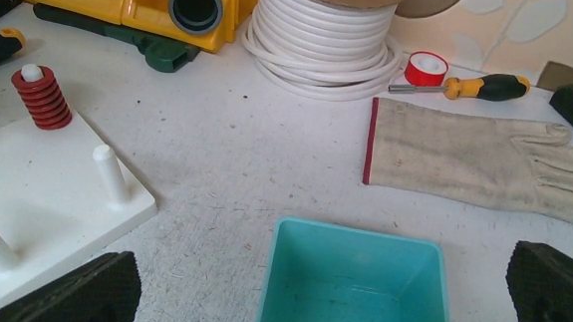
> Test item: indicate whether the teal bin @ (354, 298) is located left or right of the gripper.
right
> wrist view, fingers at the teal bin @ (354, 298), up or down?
down
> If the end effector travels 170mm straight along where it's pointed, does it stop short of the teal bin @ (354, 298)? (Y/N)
N
